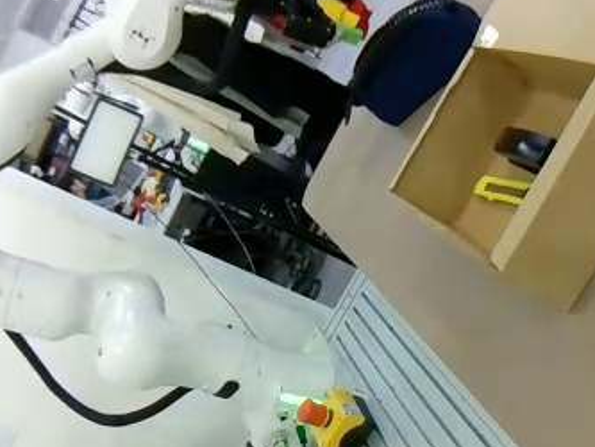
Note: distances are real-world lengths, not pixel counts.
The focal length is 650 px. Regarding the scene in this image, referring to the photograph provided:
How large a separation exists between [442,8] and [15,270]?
2.306 ft

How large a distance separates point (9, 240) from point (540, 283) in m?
1.81

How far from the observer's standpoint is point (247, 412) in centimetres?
102.8

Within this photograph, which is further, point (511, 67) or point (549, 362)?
point (511, 67)

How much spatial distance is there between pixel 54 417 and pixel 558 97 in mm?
2046

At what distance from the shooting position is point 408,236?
780 mm

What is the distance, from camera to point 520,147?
593mm

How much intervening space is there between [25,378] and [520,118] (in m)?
1.93

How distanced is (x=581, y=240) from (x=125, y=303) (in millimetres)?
677

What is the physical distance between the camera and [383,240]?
0.83 meters

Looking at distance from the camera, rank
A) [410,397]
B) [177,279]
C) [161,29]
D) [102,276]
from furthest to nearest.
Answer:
[177,279], [102,276], [410,397], [161,29]

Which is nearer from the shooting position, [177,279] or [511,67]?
[511,67]

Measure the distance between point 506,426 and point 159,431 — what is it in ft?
6.47

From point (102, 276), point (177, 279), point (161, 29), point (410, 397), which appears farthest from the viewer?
point (177, 279)

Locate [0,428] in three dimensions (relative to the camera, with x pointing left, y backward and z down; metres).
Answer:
(1.084, -2.077, 0.693)

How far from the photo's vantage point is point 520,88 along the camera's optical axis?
671 mm

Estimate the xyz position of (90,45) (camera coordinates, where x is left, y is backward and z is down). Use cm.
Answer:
(26.3, -76.9, -22.5)

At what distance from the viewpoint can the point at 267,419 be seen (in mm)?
1012

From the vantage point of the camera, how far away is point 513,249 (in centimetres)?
45.8

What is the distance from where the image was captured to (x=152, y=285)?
993mm

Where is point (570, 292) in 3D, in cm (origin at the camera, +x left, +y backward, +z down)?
(-21.9, -48.6, 5.3)

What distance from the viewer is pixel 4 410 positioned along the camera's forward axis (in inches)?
81.23

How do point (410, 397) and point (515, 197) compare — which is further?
point (410, 397)
